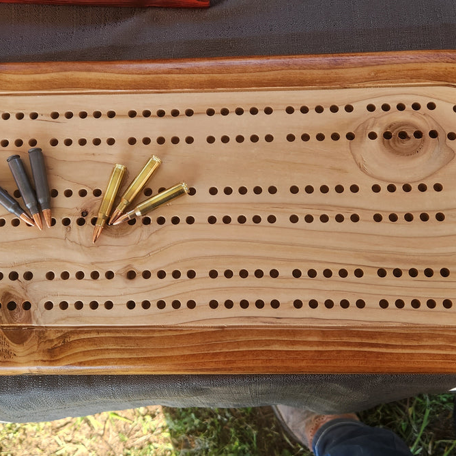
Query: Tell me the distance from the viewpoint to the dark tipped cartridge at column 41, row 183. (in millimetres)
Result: 494
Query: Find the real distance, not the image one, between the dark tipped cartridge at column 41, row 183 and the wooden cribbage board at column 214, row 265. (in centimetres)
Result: 14
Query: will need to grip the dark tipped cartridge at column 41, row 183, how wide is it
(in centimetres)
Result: 1
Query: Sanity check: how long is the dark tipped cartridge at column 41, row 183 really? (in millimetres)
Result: 60
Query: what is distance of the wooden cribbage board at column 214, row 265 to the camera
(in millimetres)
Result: 485
